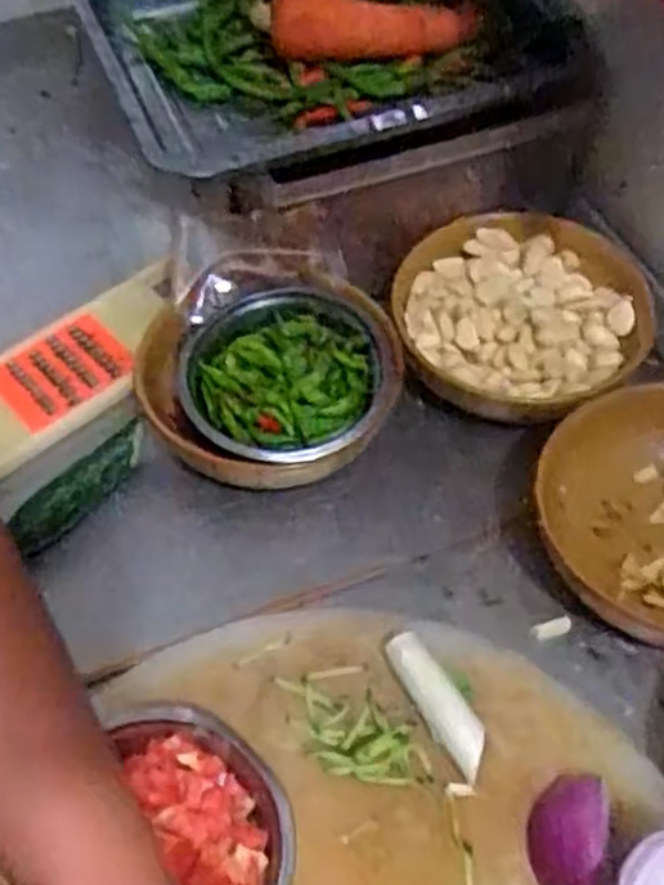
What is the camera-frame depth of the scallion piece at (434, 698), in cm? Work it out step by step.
Edges: (391, 636), (479, 768)
Physical size across the line of sight ≈ 9.4 cm
Size in pixels = √((479 - 391)² + (768 - 636)²) = 159 px
Focal length ≈ 930 px
Depth = focal length × physical size / size in pixels = 930 × 9.4 / 159 = 55.0 cm
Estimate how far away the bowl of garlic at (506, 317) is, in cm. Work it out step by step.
Edges: (391, 317), (654, 317)
Physical size across the line of sight ≈ 20.1 cm
Size in pixels = 654 - 391 = 263 px
Depth = focal length × physical size / size in pixels = 930 × 20.1 / 263 = 71.1 cm
